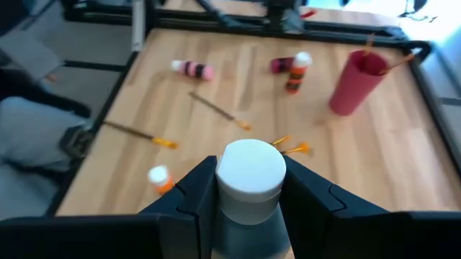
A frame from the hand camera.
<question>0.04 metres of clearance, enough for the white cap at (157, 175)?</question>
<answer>Yep.</answer>
